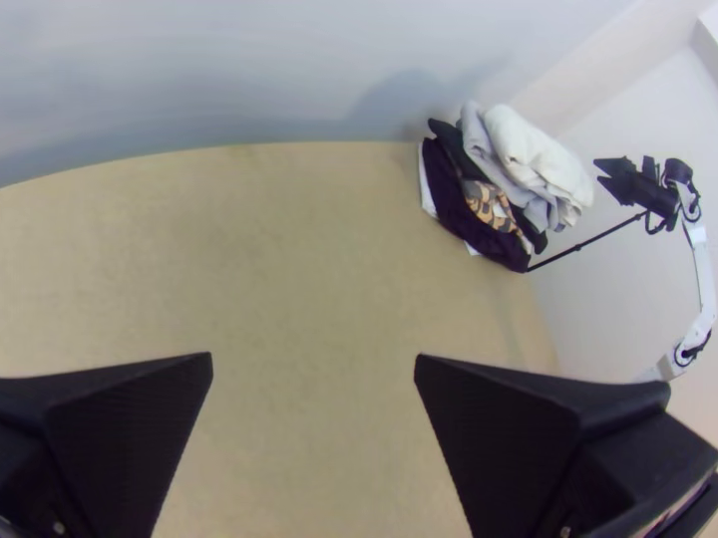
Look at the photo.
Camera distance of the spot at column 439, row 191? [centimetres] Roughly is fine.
The spot at column 439, row 191 lies at roughly 60 centimetres from the camera.
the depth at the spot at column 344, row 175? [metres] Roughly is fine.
The spot at column 344, row 175 appears at a camera distance of 0.53 metres.
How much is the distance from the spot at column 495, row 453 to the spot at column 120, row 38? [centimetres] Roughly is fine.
The spot at column 495, row 453 and the spot at column 120, row 38 sit about 49 centimetres from each other.
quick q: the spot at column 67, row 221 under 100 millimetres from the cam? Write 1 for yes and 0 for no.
0
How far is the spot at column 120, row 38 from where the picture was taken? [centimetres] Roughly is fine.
Along the camera's viewing axis, the spot at column 120, row 38 is 27 centimetres out.
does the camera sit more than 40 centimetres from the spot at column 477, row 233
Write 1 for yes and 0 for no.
1
